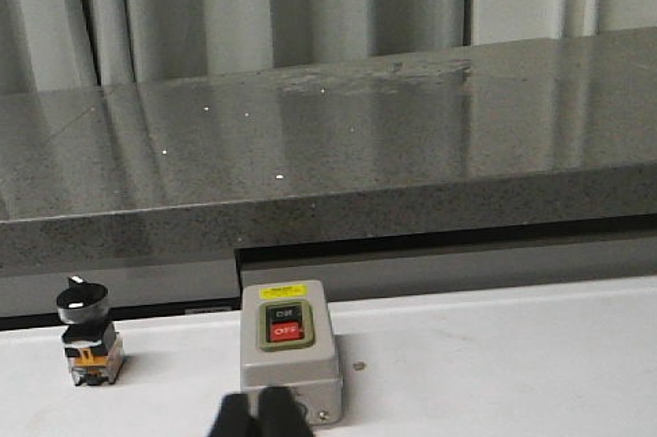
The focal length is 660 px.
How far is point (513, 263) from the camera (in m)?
0.523
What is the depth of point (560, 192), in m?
0.481
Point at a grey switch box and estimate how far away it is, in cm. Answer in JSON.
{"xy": [289, 352], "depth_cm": 38.6}
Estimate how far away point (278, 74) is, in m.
1.023
